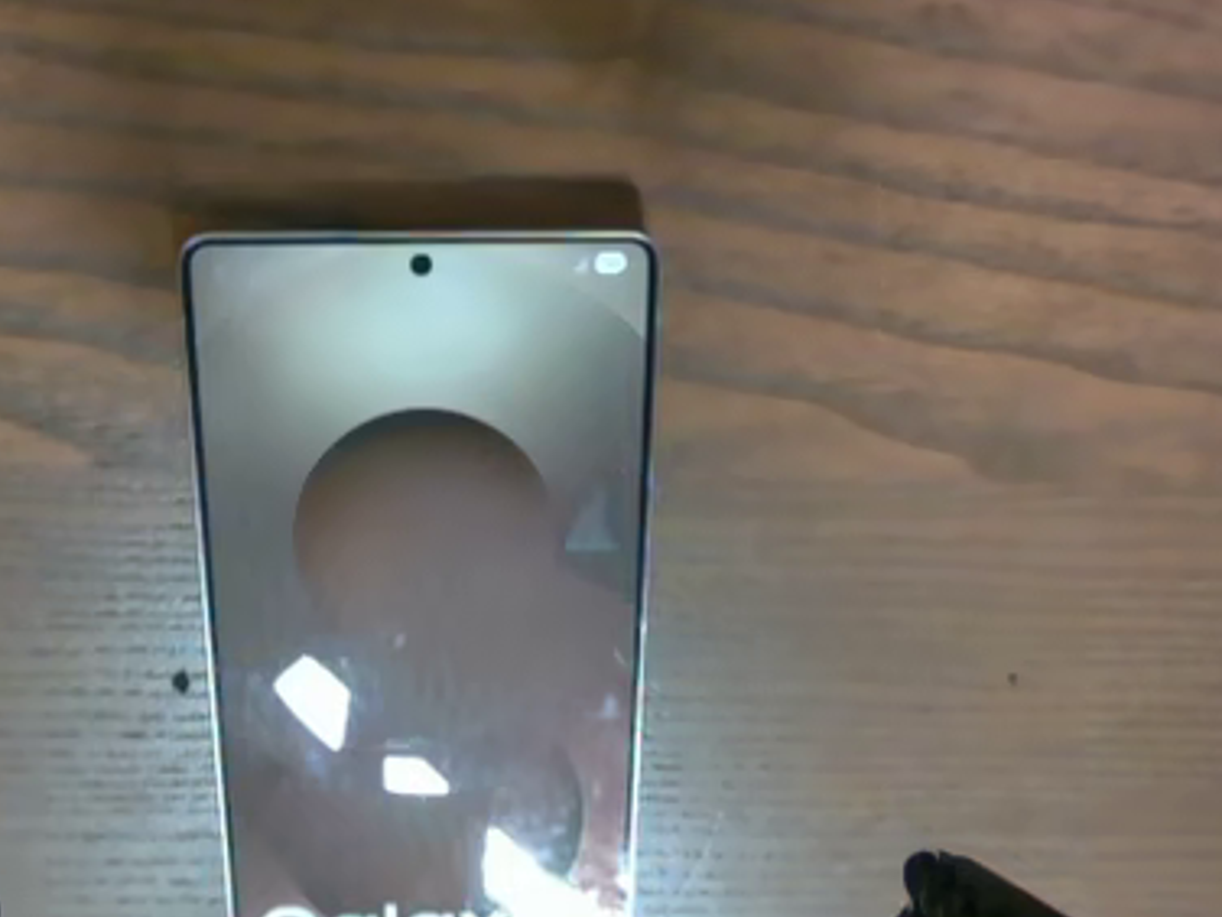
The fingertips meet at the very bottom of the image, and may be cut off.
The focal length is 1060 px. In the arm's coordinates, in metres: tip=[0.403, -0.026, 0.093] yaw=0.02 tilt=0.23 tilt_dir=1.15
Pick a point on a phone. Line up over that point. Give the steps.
Phone: at (411, 603)
Spot straight below the gripper: (412, 595)
Error right in the image ~ 0.000 m
Error up in the image ~ -0.002 m
Image right, in the arm's axes = (cos(yaw), sin(yaw)) = (cos(0.02), sin(0.02)) = (1.000, 0.020)
Image up, in the arm's axes = (-sin(yaw), cos(yaw)) = (-0.020, 1.000)
Move = error right * image right + error up * image up = 0.000 * (1.000, 0.020) + (-0.002) * (-0.020, 1.000) = (0.000, -0.002) m
Target = tip + move = (0.403, -0.026) + (0.000, -0.002) = (0.403, -0.028) m
Distance to move = sqrt(0.000**2 + (-0.002)**2) = 0.002 m
Lined up already (within 0.02 m)? 0.002 < 0.02, so yes
